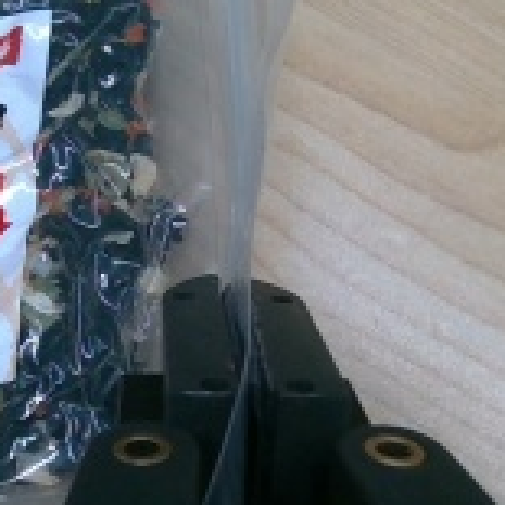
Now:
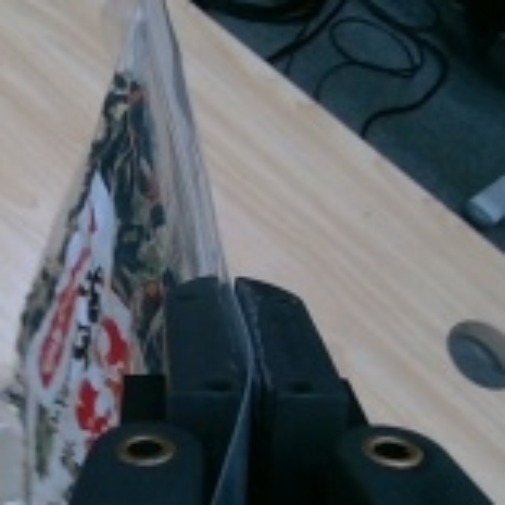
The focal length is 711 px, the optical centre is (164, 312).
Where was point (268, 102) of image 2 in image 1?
out of view
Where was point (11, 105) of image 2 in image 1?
out of view
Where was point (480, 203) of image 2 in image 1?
out of view
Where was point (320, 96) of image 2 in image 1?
out of view
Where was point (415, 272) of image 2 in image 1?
out of view
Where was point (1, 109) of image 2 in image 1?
out of view
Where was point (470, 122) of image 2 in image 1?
out of view
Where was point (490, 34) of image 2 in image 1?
out of view
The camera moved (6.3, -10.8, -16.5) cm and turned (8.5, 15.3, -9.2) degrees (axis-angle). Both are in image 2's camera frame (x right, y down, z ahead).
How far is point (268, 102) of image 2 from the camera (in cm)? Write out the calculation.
Match in image 1: out of view, so can't triangulate
Depth ≈ 52.7 cm
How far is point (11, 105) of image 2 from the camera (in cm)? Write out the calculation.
Match in image 1: out of view, so can't triangulate
Depth ≈ 48.0 cm
